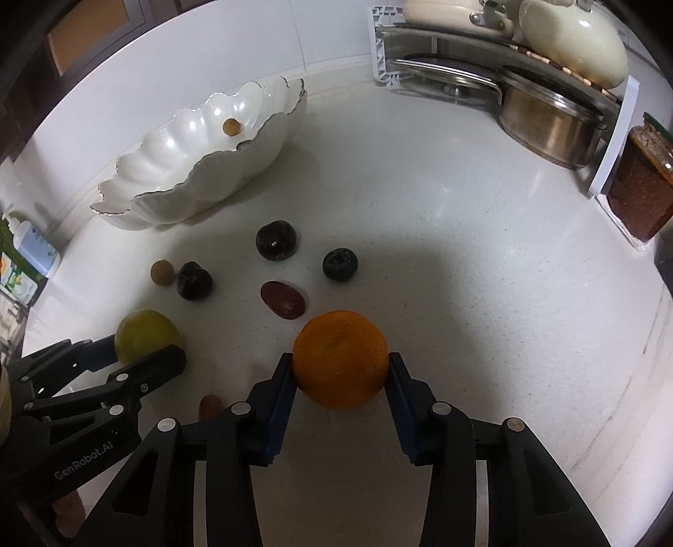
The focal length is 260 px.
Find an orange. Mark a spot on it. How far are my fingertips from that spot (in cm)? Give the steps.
Where the fingertips would meet: pixel (342, 360), depth: about 12.9 cm
Orange: pixel (340, 358), depth: about 9.9 cm
Forward = object depth - fingertip depth = 9.9 - 12.9 = -3.0 cm
Right of the fingertips: about -0.1 cm
Down from the fingertips: about -1.0 cm
Distance = sqrt(forward^2 + right^2 + down^2) = sqrt((-3.0)^2 + (-0.1)^2 + (-1.0)^2) = 3.2 cm
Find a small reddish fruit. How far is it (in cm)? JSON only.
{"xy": [210, 406], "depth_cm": 12.2}
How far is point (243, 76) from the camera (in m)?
0.30
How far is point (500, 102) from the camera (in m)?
0.23
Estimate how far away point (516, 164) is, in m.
0.21
